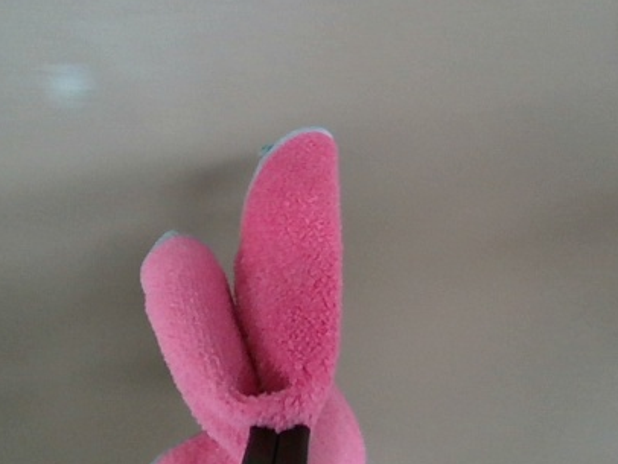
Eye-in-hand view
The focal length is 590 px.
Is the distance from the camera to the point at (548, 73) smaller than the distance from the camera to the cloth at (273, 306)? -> No
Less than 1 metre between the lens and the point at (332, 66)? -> Yes
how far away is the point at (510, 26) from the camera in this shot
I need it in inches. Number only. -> 19.9
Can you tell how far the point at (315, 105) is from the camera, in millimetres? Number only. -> 480
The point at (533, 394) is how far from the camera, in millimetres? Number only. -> 602
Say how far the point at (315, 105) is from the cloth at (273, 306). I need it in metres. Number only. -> 0.325
